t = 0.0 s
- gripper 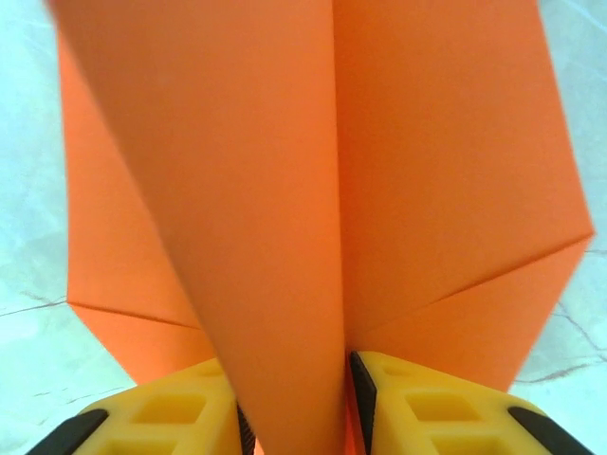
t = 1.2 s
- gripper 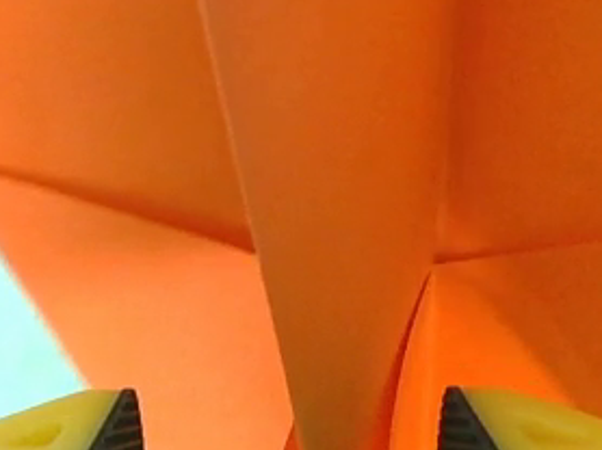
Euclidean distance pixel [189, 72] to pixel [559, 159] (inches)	1.9
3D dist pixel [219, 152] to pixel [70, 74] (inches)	0.9
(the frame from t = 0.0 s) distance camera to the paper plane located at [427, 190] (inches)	3.1
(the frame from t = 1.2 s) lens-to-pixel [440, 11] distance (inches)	4.0
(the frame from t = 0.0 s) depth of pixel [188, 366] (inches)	3.7
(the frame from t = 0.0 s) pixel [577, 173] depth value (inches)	2.9
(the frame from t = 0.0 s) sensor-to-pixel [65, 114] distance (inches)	3.1
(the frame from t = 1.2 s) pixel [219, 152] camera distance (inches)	4.5
